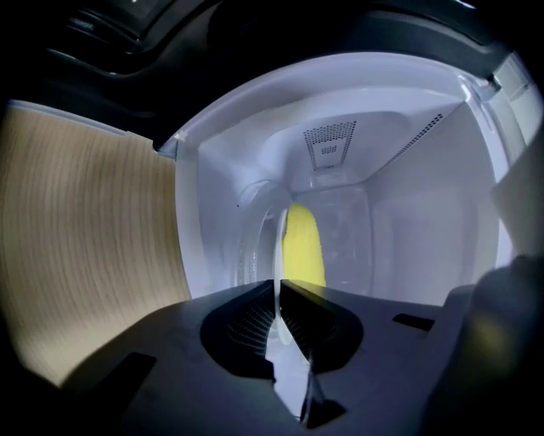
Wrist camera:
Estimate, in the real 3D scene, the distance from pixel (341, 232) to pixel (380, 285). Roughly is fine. Roughly 148 millimetres.
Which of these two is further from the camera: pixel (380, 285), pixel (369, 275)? Pixel (369, 275).
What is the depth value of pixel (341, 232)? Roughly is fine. Roughly 263 millimetres.
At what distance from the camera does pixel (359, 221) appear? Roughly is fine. Roughly 250 millimetres.
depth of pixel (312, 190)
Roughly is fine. Roughly 268 millimetres.
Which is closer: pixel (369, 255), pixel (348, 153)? Pixel (348, 153).
